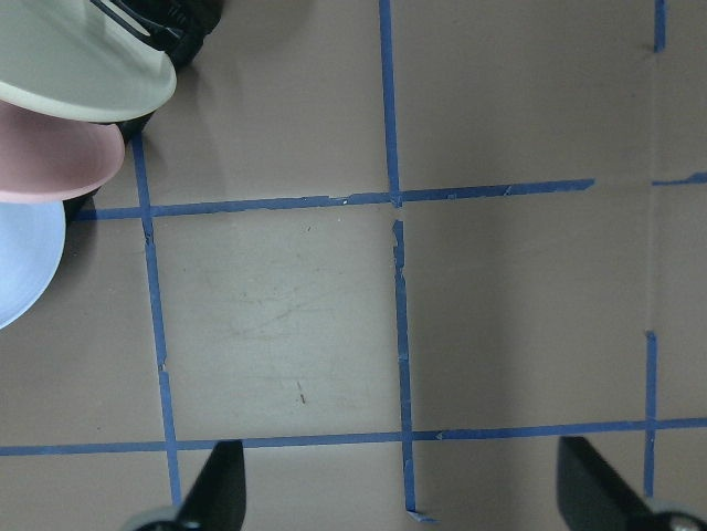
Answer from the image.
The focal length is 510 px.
- how far is it the surface at x=618, y=199 to the surface at x=404, y=59
Round it. Tell me briefly.
- Roughly 0.24 m in a straight line.
- Tell me how far into the scene the surface at x=295, y=112 sits, measured from the camera. Round it. Tell me briefly.
- Maybe 0.48 m.
- Along the viewing direction, how far away is the surface at x=404, y=59? Round it. Tell me briefly.
- Roughly 0.47 m from the viewpoint.
- Give me the direct distance from the surface at x=292, y=18 to the surface at x=295, y=112. Round it. Tell me briefly.
- roughly 0.08 m
